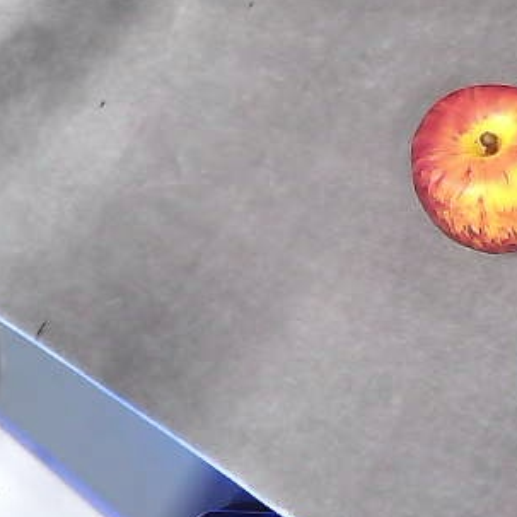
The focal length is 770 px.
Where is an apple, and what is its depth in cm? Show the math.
Location: (492, 168)
Edges: (492, 84), (492, 251)
Apparent size = 251 − 84 = 167 px
Actual size ≈ 7.5 cm
Distance = focal length × actual size / apparent size = 770 × 7.5 / 167 = 34.6 cm
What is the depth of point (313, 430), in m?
0.373
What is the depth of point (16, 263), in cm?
49.4
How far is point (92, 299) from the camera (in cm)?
45.7
